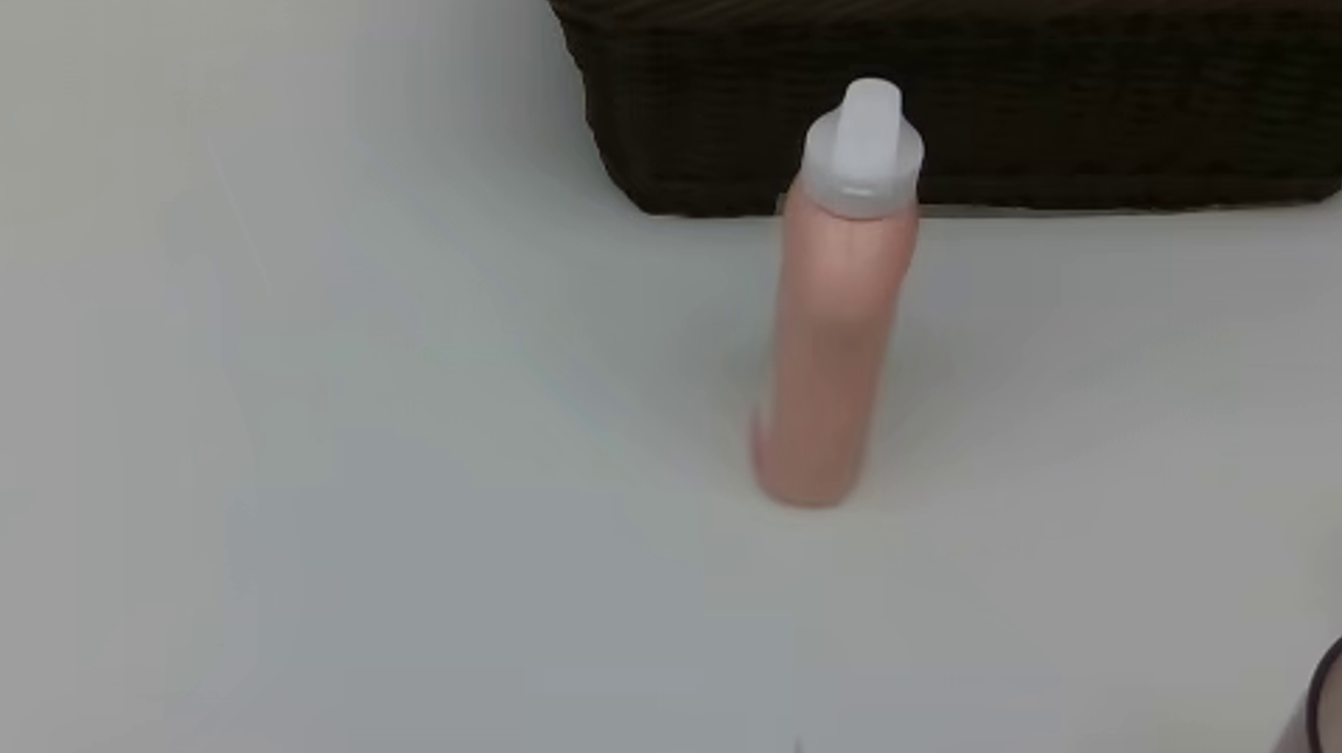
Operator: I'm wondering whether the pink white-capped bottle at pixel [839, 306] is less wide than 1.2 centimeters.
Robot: No
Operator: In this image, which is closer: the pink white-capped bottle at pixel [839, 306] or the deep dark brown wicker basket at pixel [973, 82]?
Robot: It's the pink white-capped bottle.
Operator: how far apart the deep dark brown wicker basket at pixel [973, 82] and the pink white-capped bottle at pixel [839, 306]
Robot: roughly 121 millimeters
